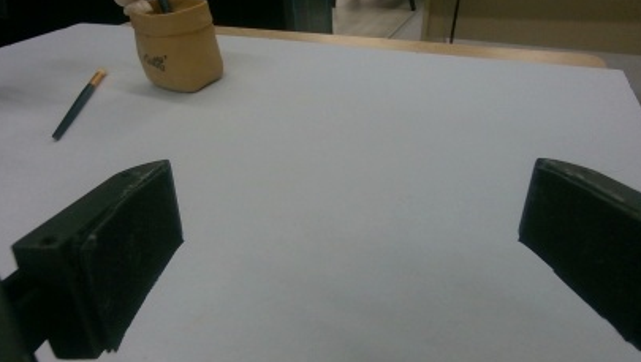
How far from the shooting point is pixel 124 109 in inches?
13.34

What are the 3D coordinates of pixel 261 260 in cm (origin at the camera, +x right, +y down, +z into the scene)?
(-3.1, 4.2, 18.4)

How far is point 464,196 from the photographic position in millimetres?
207

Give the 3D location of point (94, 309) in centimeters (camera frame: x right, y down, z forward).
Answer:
(-3.9, 2.2, 5.9)

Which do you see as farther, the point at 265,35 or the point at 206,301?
the point at 265,35

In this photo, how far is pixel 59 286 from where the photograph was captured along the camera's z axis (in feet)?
0.181

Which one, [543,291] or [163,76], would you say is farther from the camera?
[163,76]

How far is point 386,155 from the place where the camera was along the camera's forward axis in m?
0.247

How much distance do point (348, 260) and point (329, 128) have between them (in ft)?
0.436

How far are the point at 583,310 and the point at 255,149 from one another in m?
0.219

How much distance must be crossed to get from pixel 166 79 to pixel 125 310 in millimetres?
332

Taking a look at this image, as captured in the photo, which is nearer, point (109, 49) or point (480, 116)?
point (480, 116)

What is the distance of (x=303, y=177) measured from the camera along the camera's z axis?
0.235 m

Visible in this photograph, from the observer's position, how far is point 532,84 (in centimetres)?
31.2

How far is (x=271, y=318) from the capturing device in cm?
15.8

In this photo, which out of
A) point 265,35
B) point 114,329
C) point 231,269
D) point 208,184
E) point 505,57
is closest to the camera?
point 114,329

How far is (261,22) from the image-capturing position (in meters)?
1.523

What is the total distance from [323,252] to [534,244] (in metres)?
0.120

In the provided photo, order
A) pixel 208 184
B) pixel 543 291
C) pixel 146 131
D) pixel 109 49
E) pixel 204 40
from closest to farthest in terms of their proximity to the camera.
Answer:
pixel 543 291, pixel 208 184, pixel 146 131, pixel 204 40, pixel 109 49

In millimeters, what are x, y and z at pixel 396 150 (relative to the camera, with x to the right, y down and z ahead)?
(55, -22, 251)

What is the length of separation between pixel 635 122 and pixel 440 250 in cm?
20.5

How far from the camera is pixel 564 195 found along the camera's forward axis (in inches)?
2.64

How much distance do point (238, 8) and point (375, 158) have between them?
4.660ft
